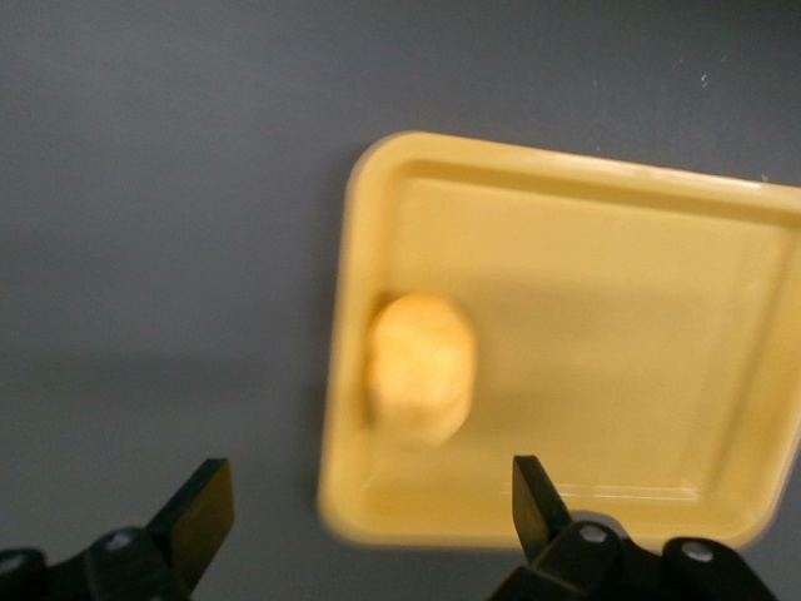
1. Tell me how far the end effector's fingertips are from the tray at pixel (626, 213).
250 mm
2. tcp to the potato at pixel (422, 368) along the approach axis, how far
112 mm
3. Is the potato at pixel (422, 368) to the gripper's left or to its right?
Right
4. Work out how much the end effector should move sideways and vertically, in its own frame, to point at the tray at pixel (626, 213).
Right 156 mm, up 109 mm
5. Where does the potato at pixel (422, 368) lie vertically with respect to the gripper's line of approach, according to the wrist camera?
Up 17 mm
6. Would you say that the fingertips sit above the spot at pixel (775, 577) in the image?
Yes
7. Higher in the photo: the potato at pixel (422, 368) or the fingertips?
The potato at pixel (422, 368)
